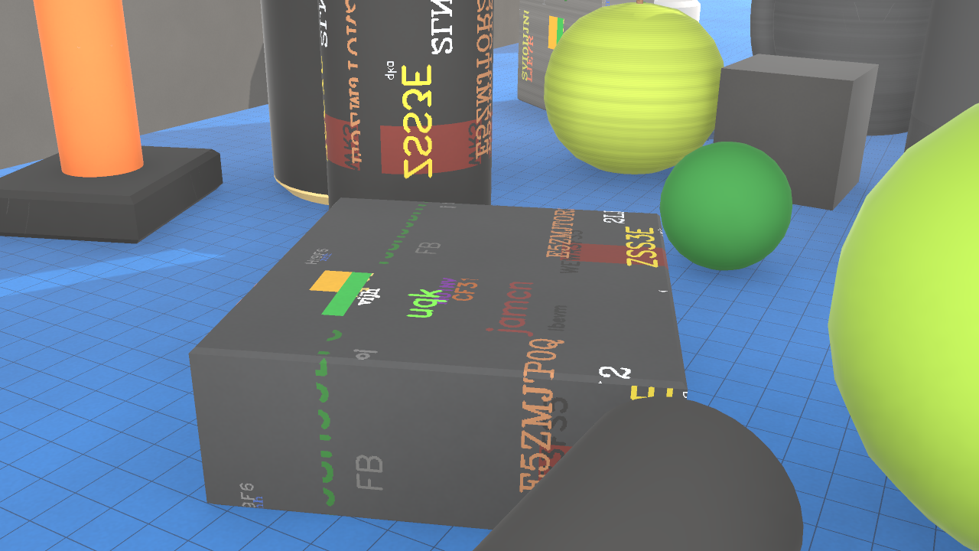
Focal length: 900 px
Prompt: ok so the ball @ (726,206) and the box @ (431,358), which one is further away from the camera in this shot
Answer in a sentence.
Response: Measured from the camera, the farther of the ball @ (726,206) and the box @ (431,358) is the ball.

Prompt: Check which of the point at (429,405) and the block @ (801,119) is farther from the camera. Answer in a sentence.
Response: Of the point at (429,405) and the block @ (801,119), the one farther from the camera is the block @ (801,119).

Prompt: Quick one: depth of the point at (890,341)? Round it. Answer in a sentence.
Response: The point at (890,341) has a depth from the camera of 12 cm.

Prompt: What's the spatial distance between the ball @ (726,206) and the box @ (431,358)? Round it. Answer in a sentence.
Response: The ball @ (726,206) and the box @ (431,358) are 12 cm apart.

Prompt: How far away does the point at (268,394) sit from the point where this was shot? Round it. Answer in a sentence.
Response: From where the picture was taken, the point at (268,394) is about 14 cm away.

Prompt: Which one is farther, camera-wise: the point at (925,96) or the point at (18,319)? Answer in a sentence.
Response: Seen from the camera, of the point at (925,96) and the point at (18,319) the further one is the point at (925,96).

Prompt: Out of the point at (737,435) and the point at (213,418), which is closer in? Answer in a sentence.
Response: Comparing the point at (737,435) and the point at (213,418), the smaller distance from the camera belongs to the point at (737,435).

